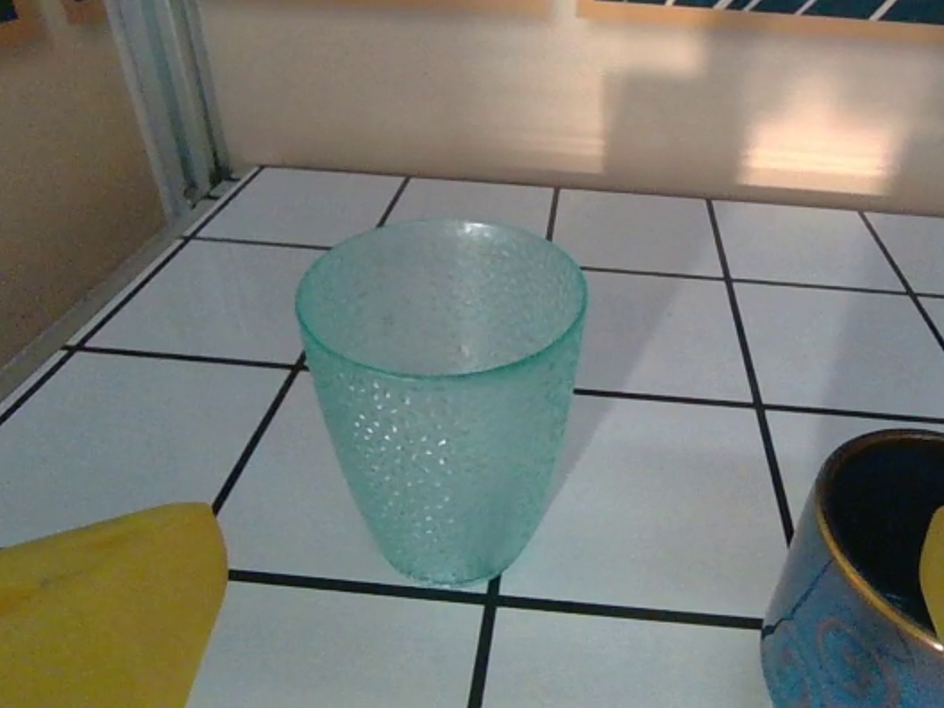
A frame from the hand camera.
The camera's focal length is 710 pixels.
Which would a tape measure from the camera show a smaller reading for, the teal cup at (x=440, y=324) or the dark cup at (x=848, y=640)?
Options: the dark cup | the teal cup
the dark cup
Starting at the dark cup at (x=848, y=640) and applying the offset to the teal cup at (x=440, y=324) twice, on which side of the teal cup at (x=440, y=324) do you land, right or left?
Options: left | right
left
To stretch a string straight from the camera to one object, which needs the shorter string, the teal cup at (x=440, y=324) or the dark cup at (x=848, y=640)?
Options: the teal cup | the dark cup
the dark cup
